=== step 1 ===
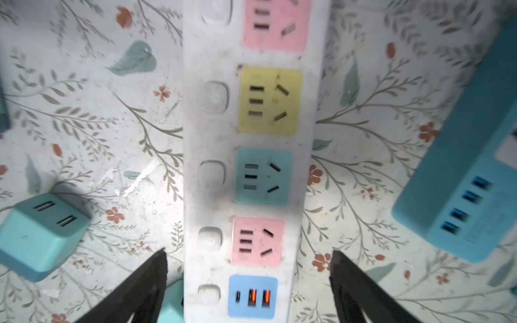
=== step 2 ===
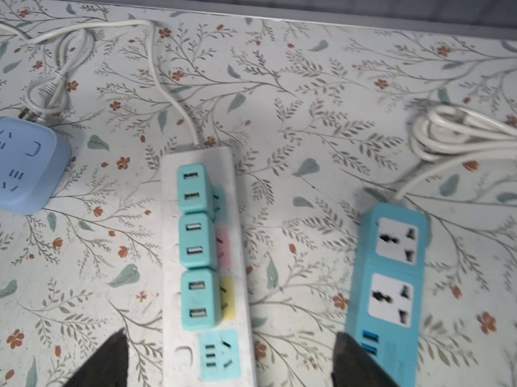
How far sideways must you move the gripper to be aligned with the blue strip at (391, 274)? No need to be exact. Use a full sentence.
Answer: Seen from the wrist camera, the blue strip at (391, 274) is offset from the fingertips by 14 centimeters right.
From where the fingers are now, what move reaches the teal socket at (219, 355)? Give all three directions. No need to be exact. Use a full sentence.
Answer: Relative to the jaws and in their own frame, the teal socket at (219, 355) is 1 centimeter left, 14 centimeters down and 9 centimeters forward.
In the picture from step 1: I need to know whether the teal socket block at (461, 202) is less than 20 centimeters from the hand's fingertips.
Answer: Yes
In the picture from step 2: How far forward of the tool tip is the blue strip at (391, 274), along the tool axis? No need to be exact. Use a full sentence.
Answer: Depth-wise, along the approach, the blue strip at (391, 274) lies in front of the fingers by 12 centimeters.
